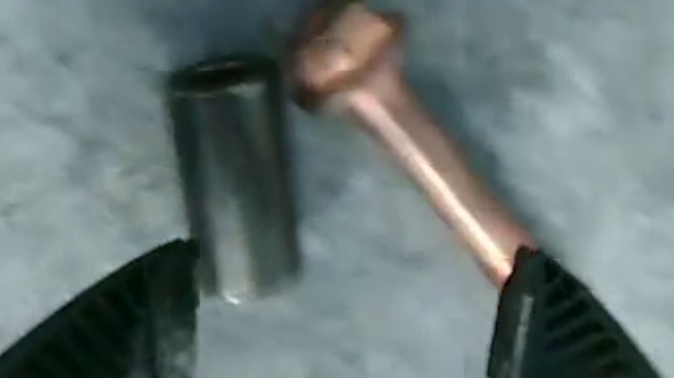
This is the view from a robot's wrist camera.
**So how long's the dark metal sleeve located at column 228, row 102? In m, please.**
0.036 meters

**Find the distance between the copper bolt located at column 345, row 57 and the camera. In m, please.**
0.124 meters

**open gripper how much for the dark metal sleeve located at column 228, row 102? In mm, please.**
16 millimeters

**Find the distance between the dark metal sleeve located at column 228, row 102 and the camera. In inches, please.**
5.0 inches

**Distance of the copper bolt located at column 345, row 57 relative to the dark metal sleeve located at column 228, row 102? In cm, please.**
1.8 centimeters

